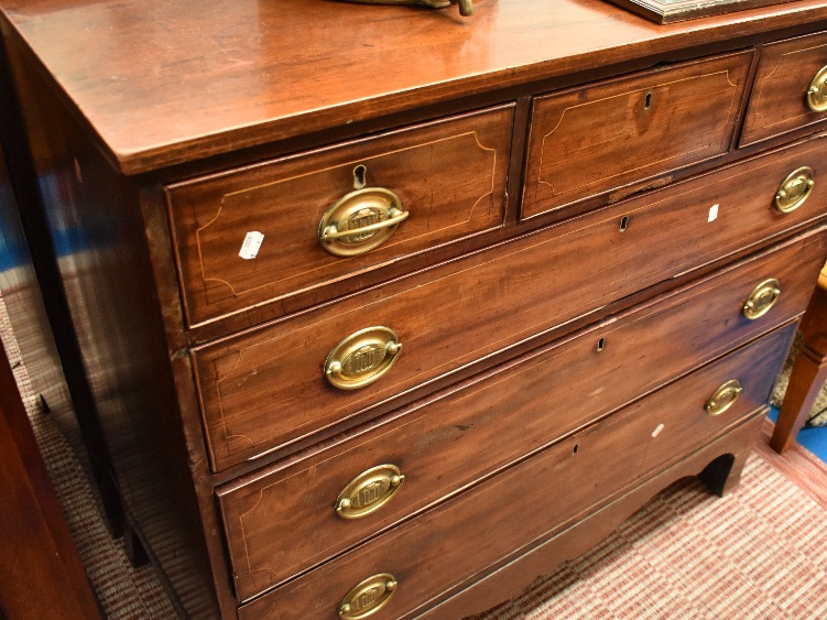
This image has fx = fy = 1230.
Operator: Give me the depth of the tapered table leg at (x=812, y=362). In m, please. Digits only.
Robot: 2.32
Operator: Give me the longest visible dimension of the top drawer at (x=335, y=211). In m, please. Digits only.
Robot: 0.39
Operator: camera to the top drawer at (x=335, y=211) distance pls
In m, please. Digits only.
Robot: 1.40
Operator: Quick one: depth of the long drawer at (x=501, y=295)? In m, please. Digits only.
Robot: 1.60
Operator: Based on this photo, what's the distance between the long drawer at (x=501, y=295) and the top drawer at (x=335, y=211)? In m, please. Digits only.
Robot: 0.29
